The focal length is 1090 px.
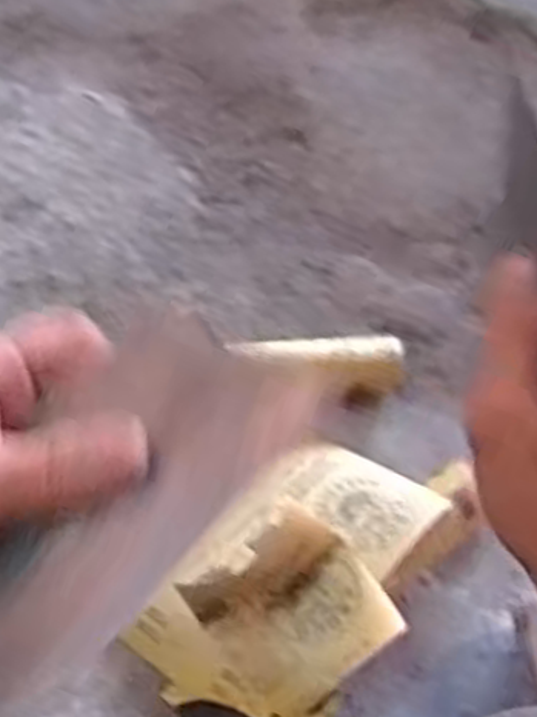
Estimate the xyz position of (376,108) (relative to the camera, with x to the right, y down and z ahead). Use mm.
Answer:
(89, -212, 1003)

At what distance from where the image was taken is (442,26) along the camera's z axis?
101.9 centimetres

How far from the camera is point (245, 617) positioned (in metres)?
0.741

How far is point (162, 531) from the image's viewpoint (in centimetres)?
30.6

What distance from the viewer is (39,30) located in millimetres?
981

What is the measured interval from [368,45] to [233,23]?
120 millimetres

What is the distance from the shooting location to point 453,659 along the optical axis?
2.616 feet

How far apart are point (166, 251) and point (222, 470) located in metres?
0.634

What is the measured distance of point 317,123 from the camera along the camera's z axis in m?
0.993

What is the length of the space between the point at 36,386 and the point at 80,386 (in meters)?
0.015

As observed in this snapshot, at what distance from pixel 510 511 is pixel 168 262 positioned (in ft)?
1.944

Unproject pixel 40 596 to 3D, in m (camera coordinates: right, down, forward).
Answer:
(-0.068, 0.071, 0.315)

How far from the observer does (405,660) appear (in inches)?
31.01

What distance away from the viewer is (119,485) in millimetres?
315

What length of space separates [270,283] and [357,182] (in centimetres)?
12.3

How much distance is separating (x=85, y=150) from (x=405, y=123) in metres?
0.276

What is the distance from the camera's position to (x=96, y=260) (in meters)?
0.903

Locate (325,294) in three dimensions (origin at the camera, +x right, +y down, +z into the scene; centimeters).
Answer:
(4.4, -5.0, 92.4)
